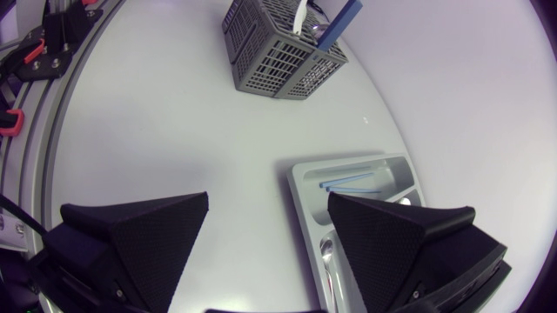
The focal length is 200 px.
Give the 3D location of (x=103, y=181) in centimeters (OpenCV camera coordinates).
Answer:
(-16.7, 3.5, 14.3)

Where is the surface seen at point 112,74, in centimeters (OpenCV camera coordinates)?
(-21.3, -9.8, 19.1)

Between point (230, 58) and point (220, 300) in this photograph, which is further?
point (230, 58)

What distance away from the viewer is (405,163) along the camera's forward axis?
0.402 metres

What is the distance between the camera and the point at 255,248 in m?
0.197

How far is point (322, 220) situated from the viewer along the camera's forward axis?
255 mm

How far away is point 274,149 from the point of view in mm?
275

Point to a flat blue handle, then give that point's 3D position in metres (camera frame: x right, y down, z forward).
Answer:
[338, 25], at (0.086, -0.152, 0.204)

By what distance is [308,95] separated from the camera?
1.148ft

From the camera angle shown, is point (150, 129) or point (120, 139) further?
point (150, 129)

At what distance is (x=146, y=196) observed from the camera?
16.3 centimetres

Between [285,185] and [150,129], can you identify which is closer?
[150,129]

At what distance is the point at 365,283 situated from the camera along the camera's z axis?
61 millimetres

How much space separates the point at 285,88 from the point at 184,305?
315mm

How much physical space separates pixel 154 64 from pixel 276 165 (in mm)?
229

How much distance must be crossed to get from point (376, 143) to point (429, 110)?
1.055ft

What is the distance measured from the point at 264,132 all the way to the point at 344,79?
393 mm

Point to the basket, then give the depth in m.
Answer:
[278, 56], 0.242 m

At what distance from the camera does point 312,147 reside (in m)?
0.319
